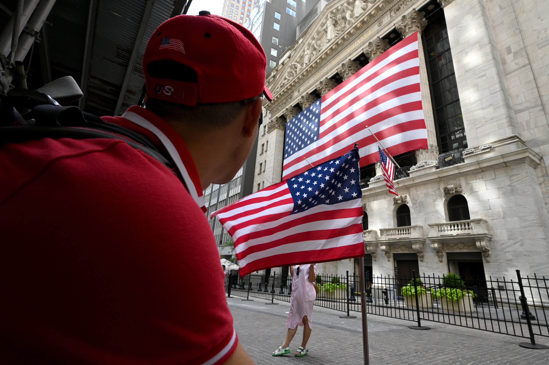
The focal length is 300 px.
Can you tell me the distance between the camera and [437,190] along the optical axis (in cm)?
2039

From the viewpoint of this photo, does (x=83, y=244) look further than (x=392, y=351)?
No

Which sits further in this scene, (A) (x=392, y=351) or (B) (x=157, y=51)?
(A) (x=392, y=351)

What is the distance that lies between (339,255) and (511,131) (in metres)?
18.7

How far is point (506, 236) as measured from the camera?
16.2 m

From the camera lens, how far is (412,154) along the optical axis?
81.9 ft

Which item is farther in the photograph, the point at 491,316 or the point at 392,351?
the point at 491,316

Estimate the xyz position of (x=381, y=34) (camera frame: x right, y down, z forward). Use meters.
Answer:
(10.12, -13.96, 27.92)

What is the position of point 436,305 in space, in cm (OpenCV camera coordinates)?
(835, 633, 1522)

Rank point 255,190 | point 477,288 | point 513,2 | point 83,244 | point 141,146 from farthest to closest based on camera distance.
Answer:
1. point 255,190
2. point 513,2
3. point 477,288
4. point 141,146
5. point 83,244

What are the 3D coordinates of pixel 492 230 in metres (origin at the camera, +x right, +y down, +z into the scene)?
(12.47, 2.77, 16.94)

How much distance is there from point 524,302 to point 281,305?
36.8 feet

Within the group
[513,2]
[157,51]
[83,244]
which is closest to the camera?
[83,244]

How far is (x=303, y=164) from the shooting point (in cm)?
1040

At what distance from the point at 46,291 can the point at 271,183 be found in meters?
38.2

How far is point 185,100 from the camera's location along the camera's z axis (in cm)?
101

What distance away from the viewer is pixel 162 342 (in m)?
0.50

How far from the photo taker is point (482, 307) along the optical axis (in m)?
9.95

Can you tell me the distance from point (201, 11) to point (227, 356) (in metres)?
1.37

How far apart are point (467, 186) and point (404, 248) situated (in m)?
5.86

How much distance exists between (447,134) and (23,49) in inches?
1003

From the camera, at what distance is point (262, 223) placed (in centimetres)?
588

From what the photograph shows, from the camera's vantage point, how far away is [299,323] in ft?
20.3
